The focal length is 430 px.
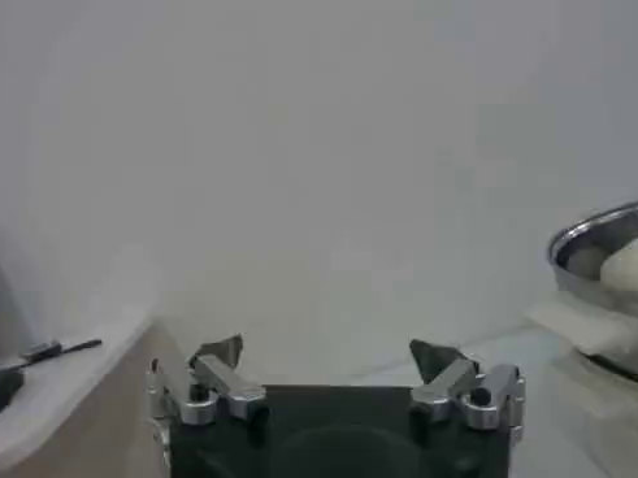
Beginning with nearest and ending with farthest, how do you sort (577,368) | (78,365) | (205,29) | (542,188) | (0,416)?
1. (577,368)
2. (0,416)
3. (78,365)
4. (205,29)
5. (542,188)

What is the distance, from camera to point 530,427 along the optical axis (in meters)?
0.506

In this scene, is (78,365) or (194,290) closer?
(78,365)

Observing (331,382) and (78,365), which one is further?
(331,382)

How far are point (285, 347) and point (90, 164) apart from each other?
431 mm

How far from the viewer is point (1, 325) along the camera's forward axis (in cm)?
70.2

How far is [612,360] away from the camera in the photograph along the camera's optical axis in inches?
13.13

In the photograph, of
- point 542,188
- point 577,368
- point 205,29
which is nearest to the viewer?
point 577,368

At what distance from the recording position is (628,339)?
301 mm

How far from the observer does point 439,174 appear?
2.258 feet

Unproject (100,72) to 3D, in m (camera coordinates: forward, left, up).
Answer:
(0.648, 0.334, 0.255)

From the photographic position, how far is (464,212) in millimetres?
700

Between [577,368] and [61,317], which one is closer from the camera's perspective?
[577,368]

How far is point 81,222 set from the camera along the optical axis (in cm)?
68.2

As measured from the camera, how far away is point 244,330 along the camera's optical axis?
716 mm

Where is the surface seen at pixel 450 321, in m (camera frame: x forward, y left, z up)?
(0.728, -0.222, -0.140)

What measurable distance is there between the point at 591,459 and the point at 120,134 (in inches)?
29.21

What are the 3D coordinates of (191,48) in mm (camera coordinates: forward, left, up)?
(647, 193, 288)

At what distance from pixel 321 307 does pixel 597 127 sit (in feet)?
1.712

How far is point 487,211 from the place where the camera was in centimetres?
70.2

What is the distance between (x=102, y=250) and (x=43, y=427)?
344 mm

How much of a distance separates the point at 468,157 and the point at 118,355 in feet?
1.943

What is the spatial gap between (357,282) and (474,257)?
0.649ft
